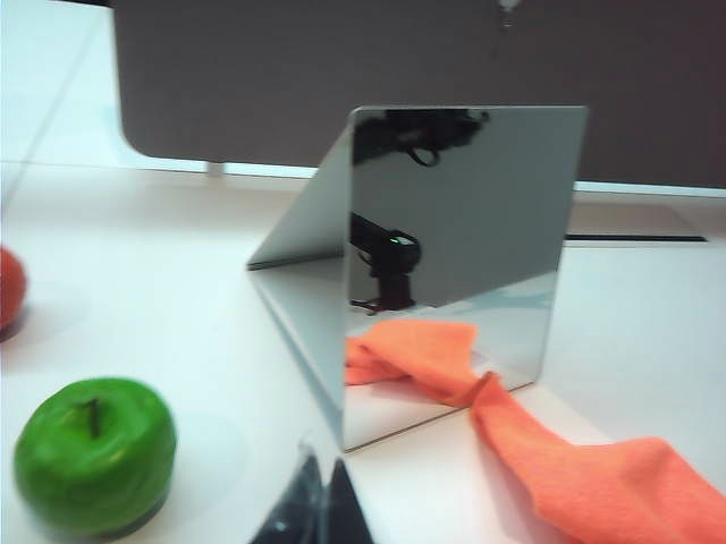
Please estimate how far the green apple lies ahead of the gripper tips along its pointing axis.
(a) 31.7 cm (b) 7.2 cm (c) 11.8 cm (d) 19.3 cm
c

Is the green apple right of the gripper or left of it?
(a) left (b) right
a

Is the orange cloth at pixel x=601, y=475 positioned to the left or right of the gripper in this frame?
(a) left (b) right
b

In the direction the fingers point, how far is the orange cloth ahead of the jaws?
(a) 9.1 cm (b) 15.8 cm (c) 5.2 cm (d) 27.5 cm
b

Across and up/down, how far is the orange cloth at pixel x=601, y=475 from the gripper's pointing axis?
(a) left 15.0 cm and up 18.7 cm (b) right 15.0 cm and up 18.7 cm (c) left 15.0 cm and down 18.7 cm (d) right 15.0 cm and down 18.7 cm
d

